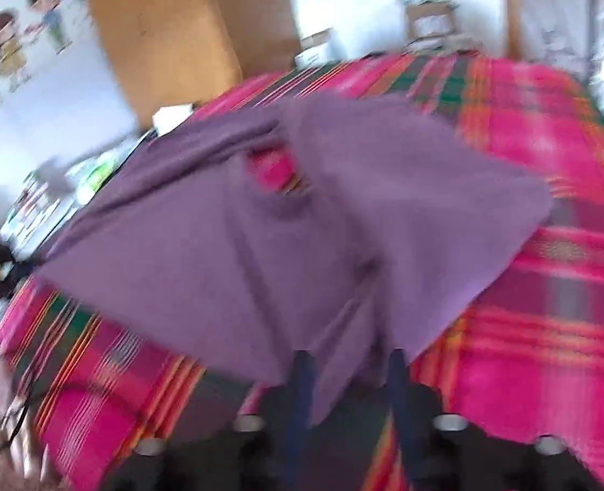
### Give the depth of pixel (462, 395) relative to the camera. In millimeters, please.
130 mm

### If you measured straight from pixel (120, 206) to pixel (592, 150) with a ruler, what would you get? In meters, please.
0.54 m

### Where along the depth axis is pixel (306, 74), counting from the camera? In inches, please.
24 in

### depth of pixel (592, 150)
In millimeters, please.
221 mm

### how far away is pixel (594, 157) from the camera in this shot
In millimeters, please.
213 mm

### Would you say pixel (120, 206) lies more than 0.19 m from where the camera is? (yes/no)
yes

